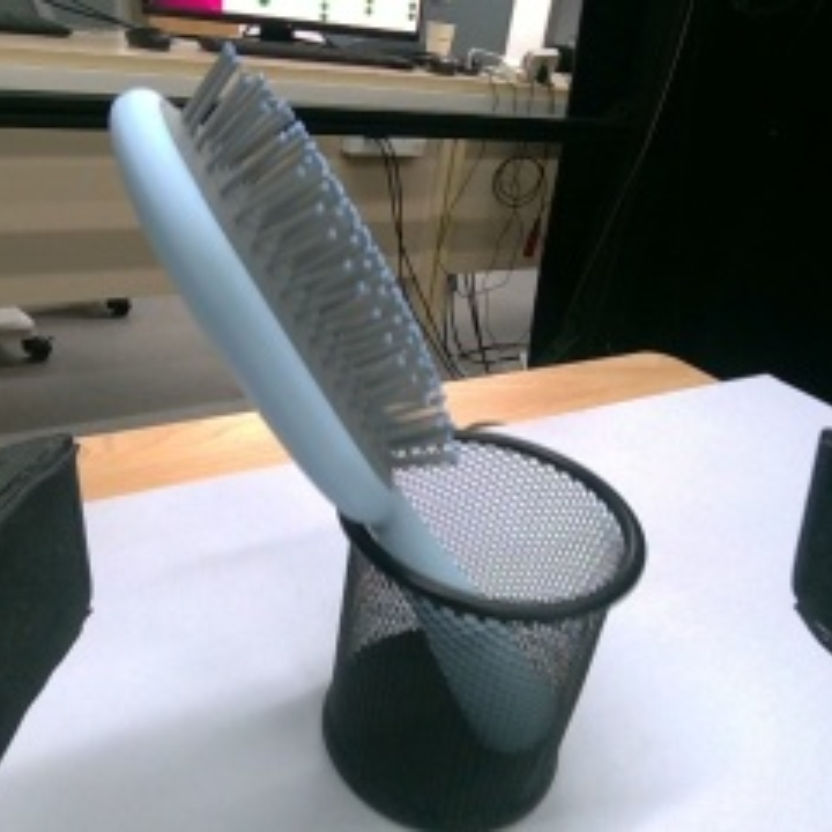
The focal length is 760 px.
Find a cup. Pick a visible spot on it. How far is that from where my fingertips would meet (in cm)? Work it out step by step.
Where the fingertips would meet: pixel (426, 465), depth ≈ 11.4 cm
Cup: pixel (535, 528), depth ≈ 25.0 cm
Forward = object depth − fingertip depth = 25.0 − 11.4 = 13.6 cm
Right of the fingertips ≈ 4.8 cm
Down from the fingertips ≈ 3.0 cm
Straight-line distance = √(forward² + right² + down²) = √(13.6² + 4.8² + 3.0²) = 14.7 cm
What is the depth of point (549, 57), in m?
1.62
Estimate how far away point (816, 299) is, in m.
1.31
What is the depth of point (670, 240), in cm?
142.5
